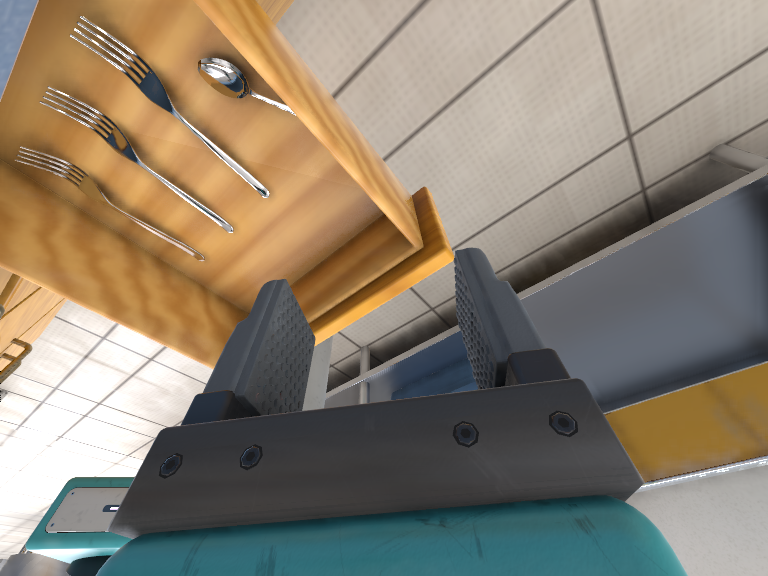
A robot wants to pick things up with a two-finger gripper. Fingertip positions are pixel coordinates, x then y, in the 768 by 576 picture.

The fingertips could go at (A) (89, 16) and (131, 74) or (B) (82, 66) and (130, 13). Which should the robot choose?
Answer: B

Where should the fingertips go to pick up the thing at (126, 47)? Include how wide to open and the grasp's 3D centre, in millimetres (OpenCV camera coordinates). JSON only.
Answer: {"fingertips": [[94, 61], [122, 24]], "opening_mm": 47, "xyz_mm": [-245, -217, 270]}

